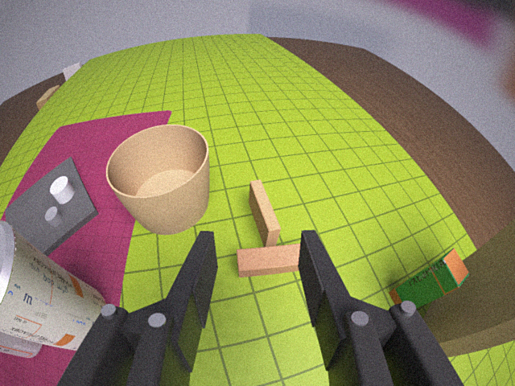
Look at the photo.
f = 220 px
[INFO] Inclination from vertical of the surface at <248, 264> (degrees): 90
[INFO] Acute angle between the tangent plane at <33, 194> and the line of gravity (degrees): 90
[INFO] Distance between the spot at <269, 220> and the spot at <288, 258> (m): 0.037
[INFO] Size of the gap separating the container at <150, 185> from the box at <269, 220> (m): 0.039
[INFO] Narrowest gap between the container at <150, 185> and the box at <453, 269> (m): 0.201
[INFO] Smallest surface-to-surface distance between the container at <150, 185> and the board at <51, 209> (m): 0.048
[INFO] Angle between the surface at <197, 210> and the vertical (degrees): 7
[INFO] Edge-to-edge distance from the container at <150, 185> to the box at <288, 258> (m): 0.053
